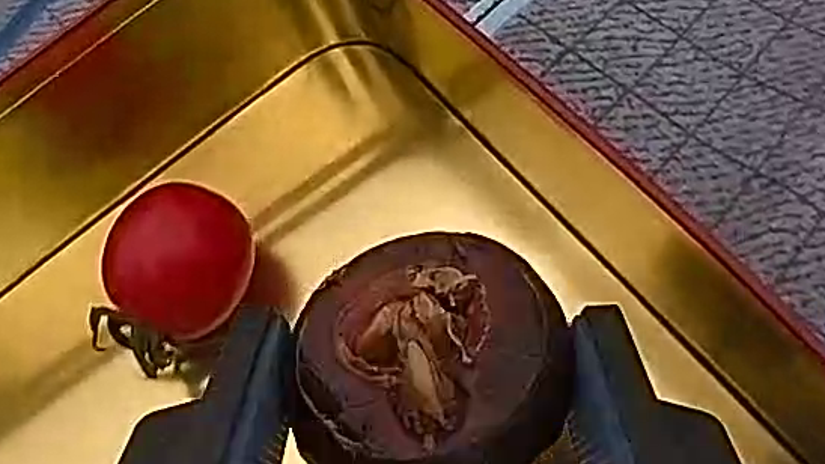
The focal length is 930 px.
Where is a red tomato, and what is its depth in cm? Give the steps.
Pixel: (176, 265)
Opposite edges: (113, 223), (244, 293)
Apparent span = √((244 - 113)² + (293 - 223)²) = 149 px
True span ≈ 2.7 cm
Distance = focal length · true span / apparent span = 930 · 2.7 / 149 = 16.9 cm
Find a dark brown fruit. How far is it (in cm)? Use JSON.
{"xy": [435, 353], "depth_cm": 10.8}
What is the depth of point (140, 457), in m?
0.086
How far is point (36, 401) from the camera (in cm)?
17.4
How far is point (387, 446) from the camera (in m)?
0.103
